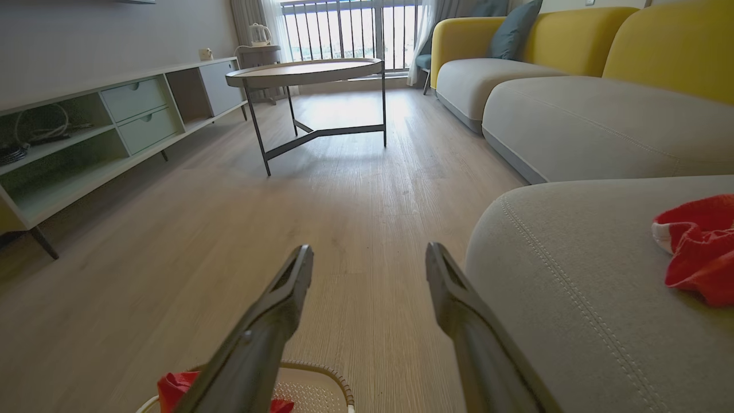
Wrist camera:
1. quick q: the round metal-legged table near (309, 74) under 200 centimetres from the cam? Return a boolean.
true
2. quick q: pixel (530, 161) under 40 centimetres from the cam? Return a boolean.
false
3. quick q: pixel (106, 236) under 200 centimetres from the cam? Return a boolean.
true
